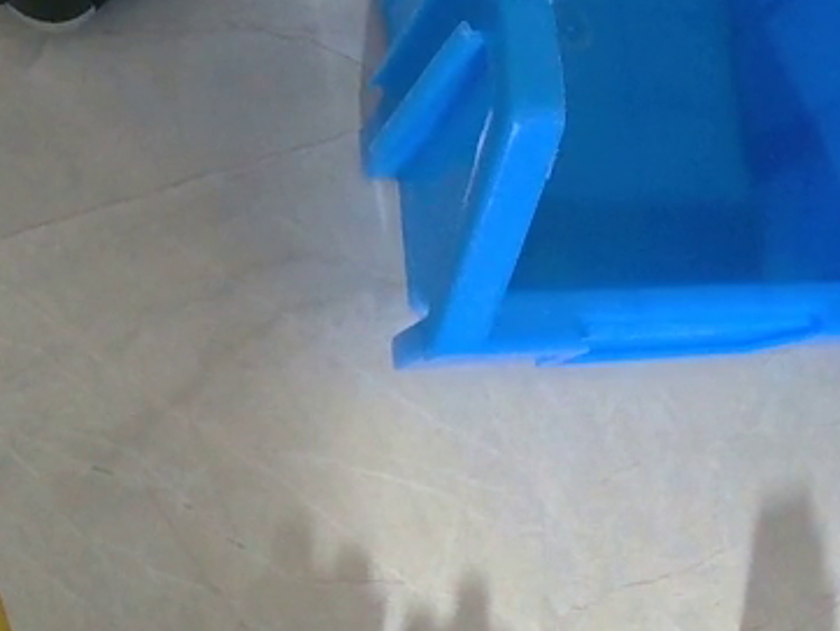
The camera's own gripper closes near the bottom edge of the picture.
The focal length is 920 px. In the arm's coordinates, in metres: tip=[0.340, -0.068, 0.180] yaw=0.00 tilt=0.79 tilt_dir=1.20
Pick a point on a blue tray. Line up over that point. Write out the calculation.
Blue tray: pixel (743, 75)
Spot straight below the gripper: (238, 572)
Gap right in the picture ≈ 0.162 m
Gap up in the picture ≈ 0.163 m
Picture right, in the arm's axes = (cos(yaw), sin(yaw)) = (cos(0.00), sin(0.00)) = (1.000, 0.000)
Picture up, in the arm's axes = (-sin(yaw), cos(yaw)) = (0.000, 1.000)
Move = gap right * picture right + gap up * picture up = 0.162 * (1.000, 0.000) + 0.163 * (0.000, 1.000) = (0.162, 0.163) m
Goal = tip + move = (0.340, -0.068) + (0.162, 0.163) = (0.502, 0.095) m
Length of the move = sqrt(0.162^2 + 0.163^2) = 0.230 m
Already lined up (within 0.02 m)? 0.230 >= 0.02, so no
